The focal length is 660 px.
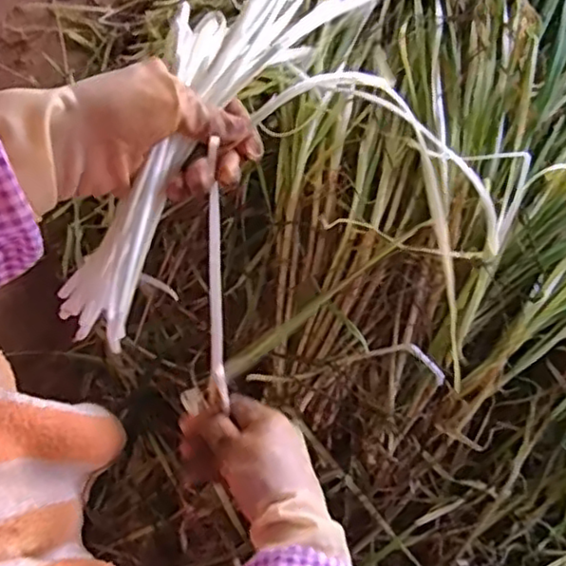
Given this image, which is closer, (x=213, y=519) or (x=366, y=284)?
(x=366, y=284)

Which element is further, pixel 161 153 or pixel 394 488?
pixel 394 488

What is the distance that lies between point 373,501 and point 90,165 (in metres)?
0.433

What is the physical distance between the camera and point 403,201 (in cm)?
61.5

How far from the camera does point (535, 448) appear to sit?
2.161ft

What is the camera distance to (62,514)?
0.530 metres

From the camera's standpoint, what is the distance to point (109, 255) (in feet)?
1.329

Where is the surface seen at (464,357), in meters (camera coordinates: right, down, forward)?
(0.174, 0.072, 0.635)

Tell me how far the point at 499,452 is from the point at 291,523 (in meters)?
0.325

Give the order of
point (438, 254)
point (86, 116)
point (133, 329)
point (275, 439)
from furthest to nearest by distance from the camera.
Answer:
point (133, 329) → point (438, 254) → point (275, 439) → point (86, 116)

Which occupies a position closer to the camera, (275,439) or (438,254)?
(275,439)

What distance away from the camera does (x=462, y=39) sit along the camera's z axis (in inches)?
24.65

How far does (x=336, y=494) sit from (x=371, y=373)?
12.6 centimetres

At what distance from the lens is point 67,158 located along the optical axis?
35.9 centimetres

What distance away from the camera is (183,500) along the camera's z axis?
0.669 meters

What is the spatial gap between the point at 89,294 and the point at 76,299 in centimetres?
1.0

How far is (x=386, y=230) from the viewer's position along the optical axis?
605 mm

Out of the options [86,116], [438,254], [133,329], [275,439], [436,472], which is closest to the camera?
[86,116]

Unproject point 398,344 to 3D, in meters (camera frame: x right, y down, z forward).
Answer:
(0.105, 0.056, 0.604)

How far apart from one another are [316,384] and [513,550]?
29.4 cm

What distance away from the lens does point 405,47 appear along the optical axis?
24.48 inches

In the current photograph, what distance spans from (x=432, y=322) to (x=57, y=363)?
0.427 metres

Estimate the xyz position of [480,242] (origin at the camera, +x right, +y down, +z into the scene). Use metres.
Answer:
(0.179, -0.036, 0.607)
